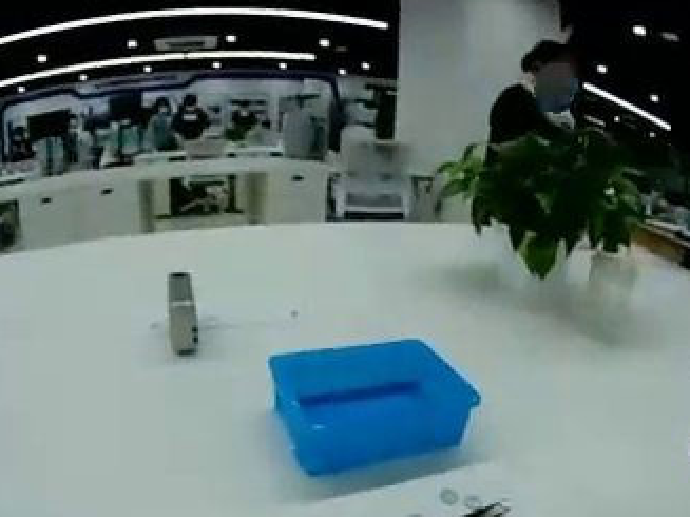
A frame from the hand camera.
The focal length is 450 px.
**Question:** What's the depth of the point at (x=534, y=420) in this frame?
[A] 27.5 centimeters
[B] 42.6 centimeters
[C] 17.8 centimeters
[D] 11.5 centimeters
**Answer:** B

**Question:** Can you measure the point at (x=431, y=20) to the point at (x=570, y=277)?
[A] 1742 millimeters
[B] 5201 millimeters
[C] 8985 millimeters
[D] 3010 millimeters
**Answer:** D

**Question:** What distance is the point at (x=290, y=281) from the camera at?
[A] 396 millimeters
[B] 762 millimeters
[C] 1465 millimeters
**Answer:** B

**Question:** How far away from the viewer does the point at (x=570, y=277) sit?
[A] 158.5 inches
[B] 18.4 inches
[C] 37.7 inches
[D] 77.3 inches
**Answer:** C

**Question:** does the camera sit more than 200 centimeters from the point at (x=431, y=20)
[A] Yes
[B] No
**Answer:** A

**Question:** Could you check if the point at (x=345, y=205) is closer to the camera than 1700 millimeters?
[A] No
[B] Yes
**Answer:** A

